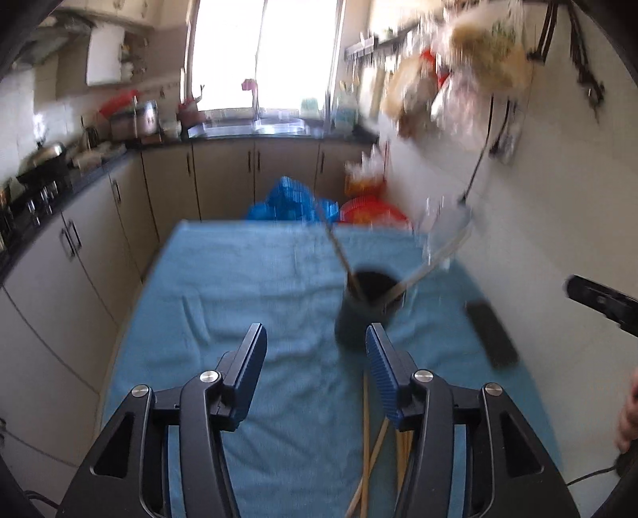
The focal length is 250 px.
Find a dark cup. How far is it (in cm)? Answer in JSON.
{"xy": [355, 315], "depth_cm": 30.2}
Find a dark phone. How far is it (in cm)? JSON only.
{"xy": [501, 353], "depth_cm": 33.9}
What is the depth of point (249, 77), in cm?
122.0
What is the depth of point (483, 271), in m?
0.611
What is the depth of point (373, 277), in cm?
33.5
